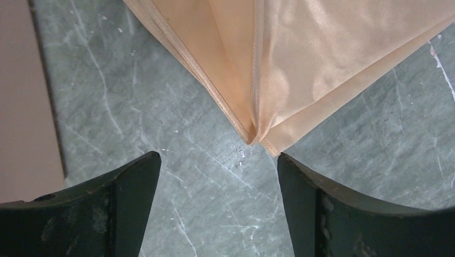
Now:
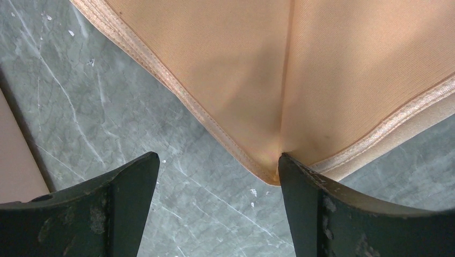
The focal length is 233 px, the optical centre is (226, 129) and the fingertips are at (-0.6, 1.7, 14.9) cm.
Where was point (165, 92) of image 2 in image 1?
[187, 78]
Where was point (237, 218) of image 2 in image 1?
[228, 176]
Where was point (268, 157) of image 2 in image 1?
[254, 121]
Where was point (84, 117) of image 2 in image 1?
[114, 95]
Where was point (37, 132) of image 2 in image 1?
[63, 108]
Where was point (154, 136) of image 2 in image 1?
[172, 111]
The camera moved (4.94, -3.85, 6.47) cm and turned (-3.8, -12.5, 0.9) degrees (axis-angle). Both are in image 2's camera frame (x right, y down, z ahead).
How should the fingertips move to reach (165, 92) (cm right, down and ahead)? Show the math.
Match in image 1: (187, 78)
Lens distortion: small
Corrected for the turn = (187, 78) rotated by (3.8, 12.5, -0.9) degrees = (237, 62)
Disparity in x = 237 - 165 = 72 px
Pixels from centre = 237 - 226 = 11 px
Depth = (focal length * move right - pixels from centre * move ahead) / disparity = (233 * 4.94 - 11 * 6.47) / 72 = (1151.02 - 71.17) / 72 = 1079.85 / 72 = 15.0 cm
Right of the camera = (x - centre x) * depth / focal length = (165 - 226) * 15.0 / 233 = -3.9 cm
Down from the camera = (y - centre y) * depth / focal length = (92 - 129) * 15.0 / 233 = -2.4 cm
Offset = (right, down, depth) - fingertips = (-3.9, -2.4, 15.0) - (-0.6, 1.7, 14.9) = (-3.3, -4.1, 0.1) cm
Would the fingertips close on that exact spot? no
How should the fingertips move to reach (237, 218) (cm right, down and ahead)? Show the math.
Match in image 1: (228, 176)
Lens distortion: small
Corrected for the turn = (228, 176) rotated by (3.8, 12.5, -0.9) degrees = (280, 161)
Disparity in y = 161 - 218 = -57 px
Pixels from centre = 161 - 129 = 32 px
Depth = (focal length * move down - pixels from centre * move ahead) / disparity = (233 * (-3.85) - 32 * 6.47) / (-57) = (-897.05 - 207.04) / (-57) = -1104.09 / (-57) = 19.4 cm
Right of the camera = (x - centre x) * depth / focal length = (237 - 226) * 19.4 / 233 = 0.9 cm
Down from the camera = (y - centre y) * depth / focal length = (218 - 129) * 19.4 / 233 = 7.4 cm
Offset = (right, down, depth) - fingertips = (0.9, 7.4, 19.4) - (-0.6, 1.7, 14.9) = (1.5, 5.7, 4.5) cm
Would the fingertips close on that exact spot? no
